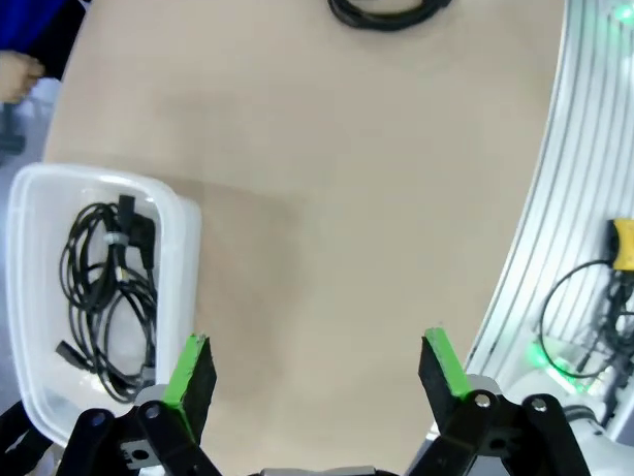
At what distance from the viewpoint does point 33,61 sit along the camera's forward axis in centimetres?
47.9

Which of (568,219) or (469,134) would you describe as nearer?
(469,134)

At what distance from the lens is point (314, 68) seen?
36.8 centimetres

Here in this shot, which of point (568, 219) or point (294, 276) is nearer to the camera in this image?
point (294, 276)

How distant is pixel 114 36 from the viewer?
382 millimetres

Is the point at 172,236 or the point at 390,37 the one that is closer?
the point at 172,236

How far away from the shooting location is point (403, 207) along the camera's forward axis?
37.8cm

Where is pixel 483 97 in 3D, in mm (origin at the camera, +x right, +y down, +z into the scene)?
(178, -151, 355)

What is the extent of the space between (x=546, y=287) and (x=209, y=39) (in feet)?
1.944

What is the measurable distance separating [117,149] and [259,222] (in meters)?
0.202

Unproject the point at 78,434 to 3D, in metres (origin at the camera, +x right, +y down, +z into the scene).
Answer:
(-0.065, 0.053, 0.077)

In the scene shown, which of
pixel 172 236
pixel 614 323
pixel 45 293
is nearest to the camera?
pixel 172 236

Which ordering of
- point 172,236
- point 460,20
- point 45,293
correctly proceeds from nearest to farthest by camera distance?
point 172,236, point 460,20, point 45,293

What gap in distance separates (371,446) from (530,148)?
0.400 metres

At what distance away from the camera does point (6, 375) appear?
159.9 cm

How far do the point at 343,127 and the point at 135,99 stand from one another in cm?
24.9

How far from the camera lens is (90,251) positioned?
402mm

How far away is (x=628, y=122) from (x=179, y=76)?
2.295 feet

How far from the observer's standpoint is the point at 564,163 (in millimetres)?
487

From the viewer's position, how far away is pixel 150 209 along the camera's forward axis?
395mm

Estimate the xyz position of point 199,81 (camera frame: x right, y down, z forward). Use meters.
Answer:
(-0.131, -0.176, 0.381)

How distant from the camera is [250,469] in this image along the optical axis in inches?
17.21
